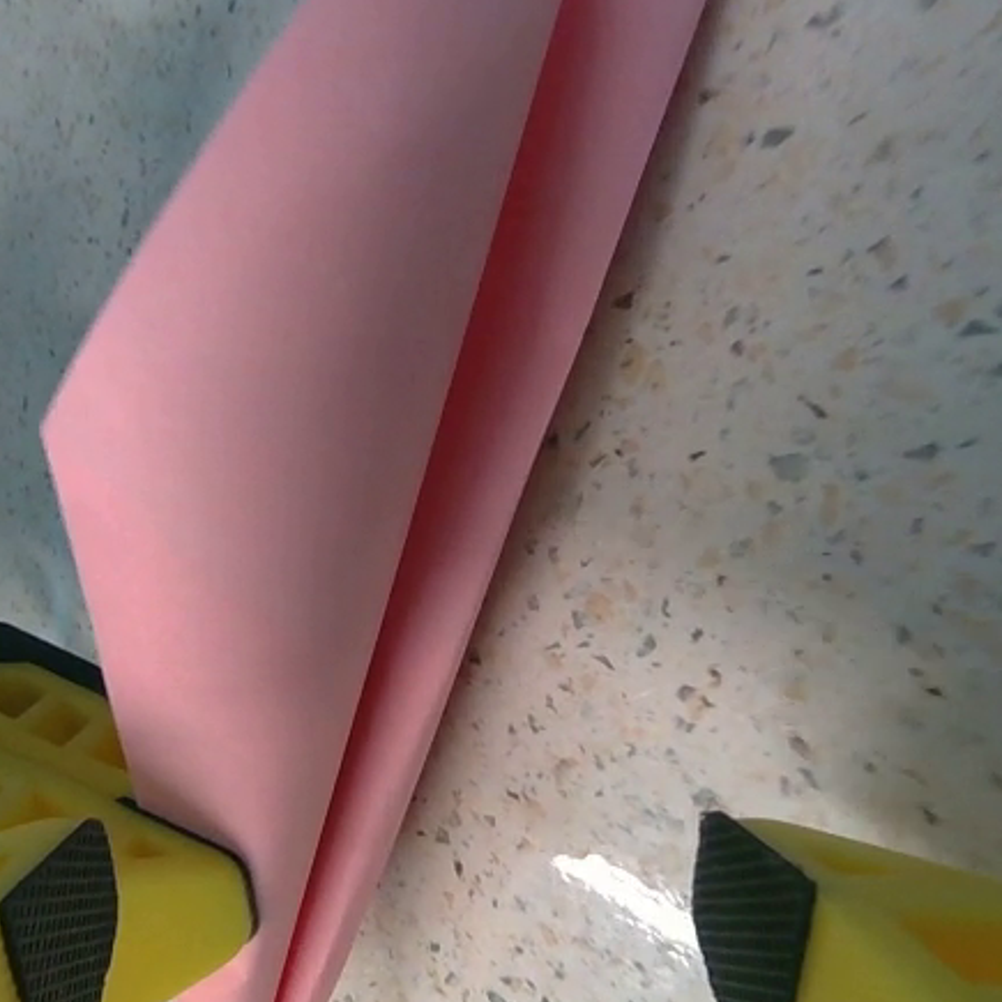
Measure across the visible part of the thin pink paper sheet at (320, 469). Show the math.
Real span ≈ 6.1 cm
Endpoints: (67, 375), (503, 538)
Span in the image = sqrt((503 - 67)^2 + (538 - 375)^2) = 465 px
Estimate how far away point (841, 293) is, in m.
0.10
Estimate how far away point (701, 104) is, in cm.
11.3
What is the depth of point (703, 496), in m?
0.12
